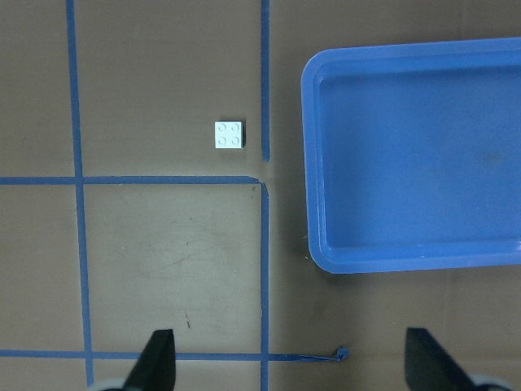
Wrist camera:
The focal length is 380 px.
Operator: In gripper coordinates, how is the small white four-stud plastic brick offset from the fingertips?
[A] right: 5.5 cm / down: 10.5 cm / forward: 32.2 cm
[B] left: 5.5 cm / down: 10.5 cm / forward: 32.2 cm
[C] right: 5.5 cm / up: 10.5 cm / forward: 32.2 cm
[D] left: 5.5 cm / up: 10.5 cm / forward: 32.2 cm
Robot: [D]
Operator: i need the depth for the blue tray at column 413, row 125
[A] 103.1 cm
[B] 69.4 cm
[C] 153.2 cm
[D] 46.7 cm
Robot: [D]
Operator: Relative to the TCP, is the blue tray off to the right?
[A] Yes
[B] No
Robot: [A]
